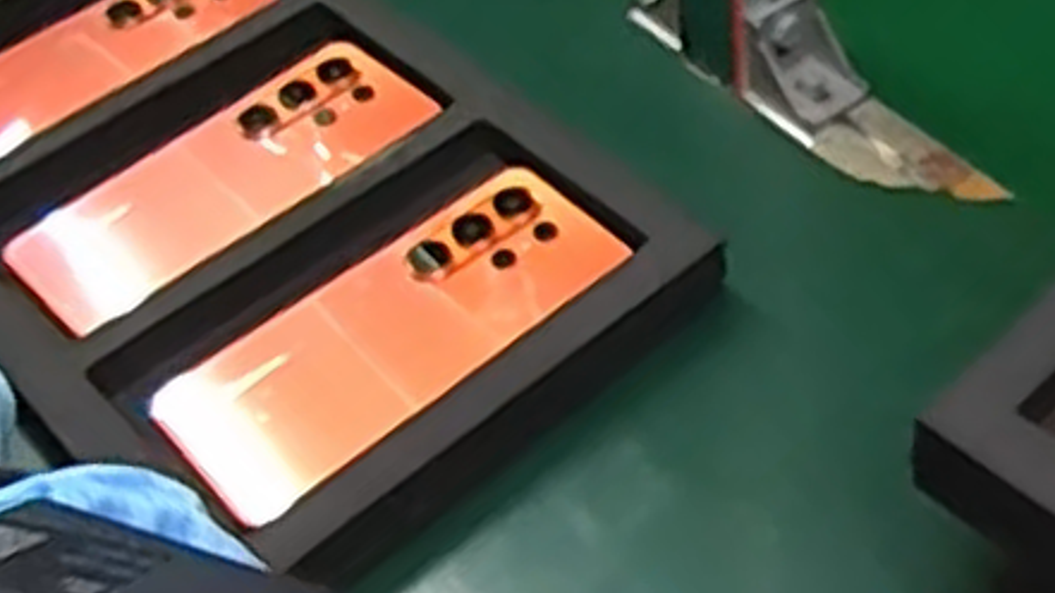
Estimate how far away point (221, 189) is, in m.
0.589
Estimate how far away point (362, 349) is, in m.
0.528
